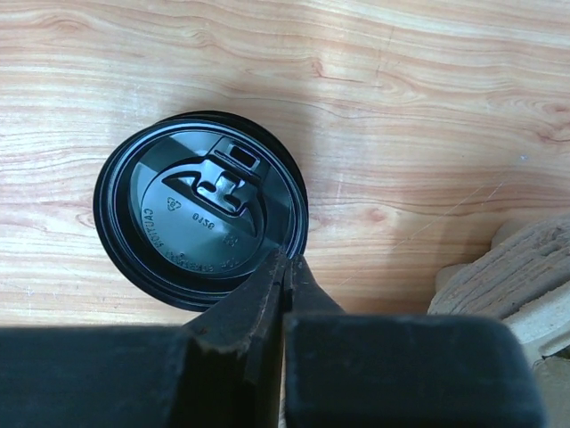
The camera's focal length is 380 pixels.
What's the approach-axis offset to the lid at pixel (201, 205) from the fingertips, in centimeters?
3
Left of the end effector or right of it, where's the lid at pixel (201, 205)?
left
